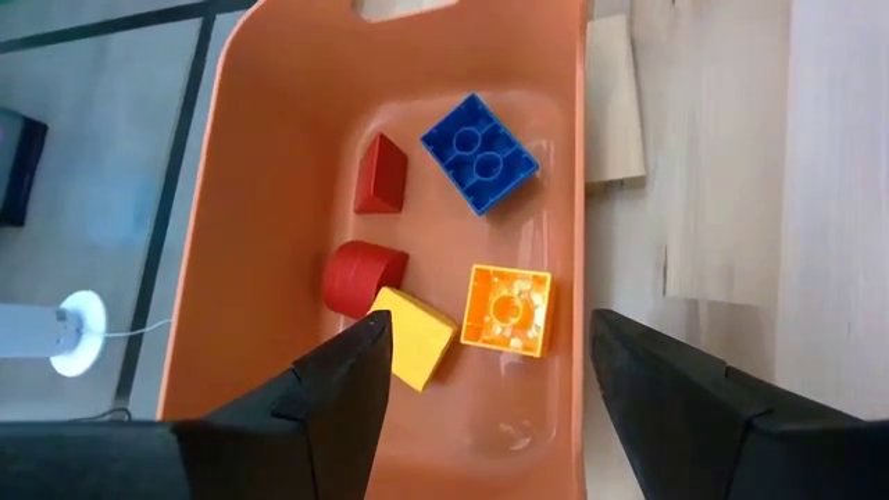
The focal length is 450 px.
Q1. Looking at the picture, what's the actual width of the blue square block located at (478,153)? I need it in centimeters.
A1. 3.2 centimeters

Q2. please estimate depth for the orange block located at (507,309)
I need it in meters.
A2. 0.176 meters

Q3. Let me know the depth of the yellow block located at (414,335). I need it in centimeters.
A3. 18.6 centimeters

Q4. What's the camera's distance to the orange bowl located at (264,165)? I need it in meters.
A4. 0.198 meters

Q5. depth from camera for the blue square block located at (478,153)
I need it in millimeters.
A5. 195 millimeters

